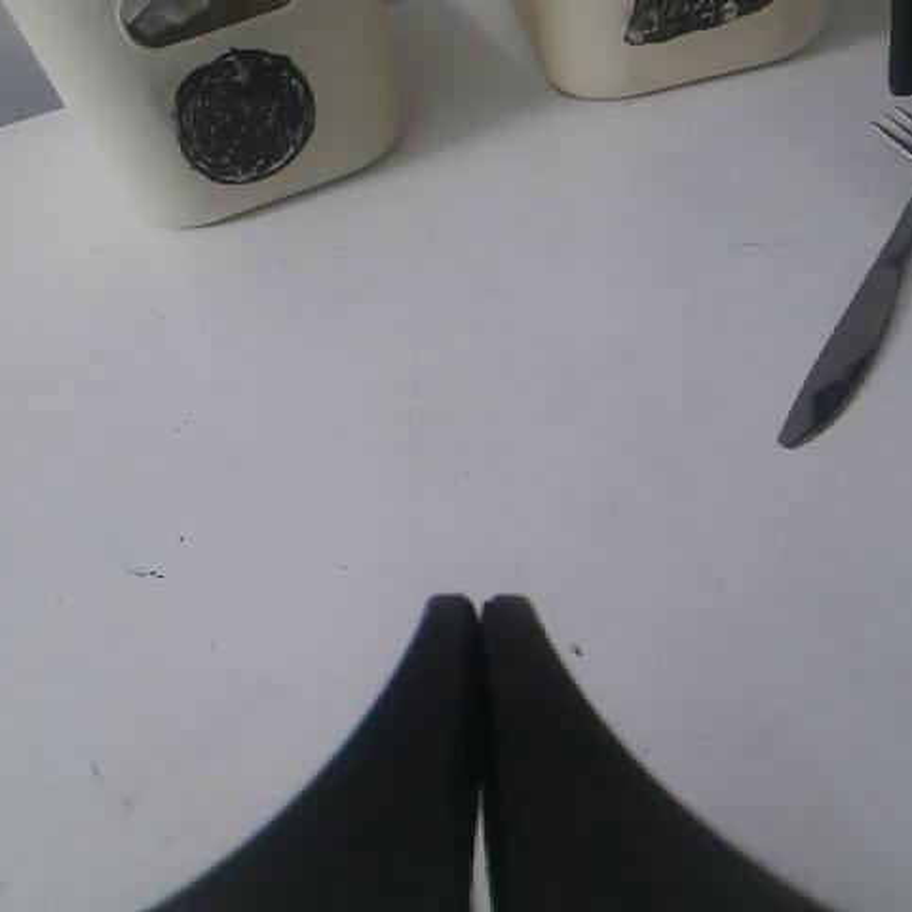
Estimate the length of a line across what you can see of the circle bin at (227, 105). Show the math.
Real span ≈ 15.8 cm
Edge pixels: (71, 113), (398, 113)
Apparent span = 398 - 71 = 327 px
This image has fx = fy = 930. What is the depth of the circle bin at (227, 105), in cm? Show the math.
Depth = focal length × real span / apparent span = 930 × 15.8 / 327 = 44.9 cm
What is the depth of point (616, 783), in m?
0.076
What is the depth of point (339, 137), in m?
0.474
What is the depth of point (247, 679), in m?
0.281
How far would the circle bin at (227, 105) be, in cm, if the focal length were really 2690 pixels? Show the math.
Depth = focal length × real span / apparent span = 2690 × 15.8 / 327 = 130.0 cm
